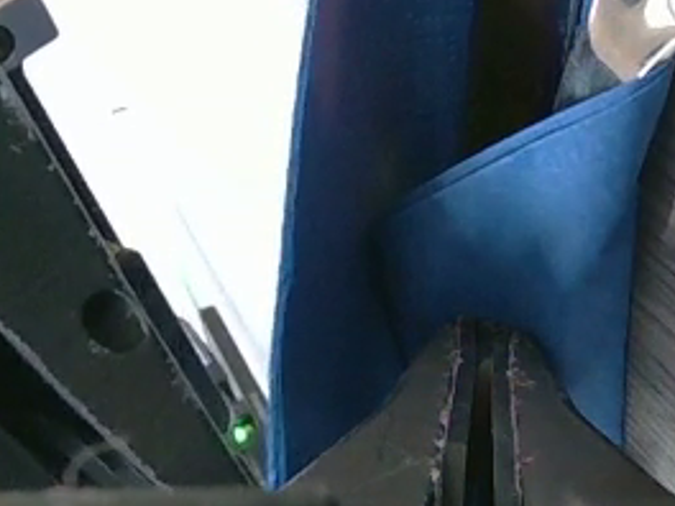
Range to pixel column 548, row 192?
0.119 meters
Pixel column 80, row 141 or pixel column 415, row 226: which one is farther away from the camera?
pixel column 80, row 141
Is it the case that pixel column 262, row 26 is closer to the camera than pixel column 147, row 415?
no
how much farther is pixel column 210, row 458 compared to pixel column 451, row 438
0.051 meters
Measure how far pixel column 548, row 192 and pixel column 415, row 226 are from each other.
0.024 meters
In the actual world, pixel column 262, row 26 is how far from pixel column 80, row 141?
0.527 meters
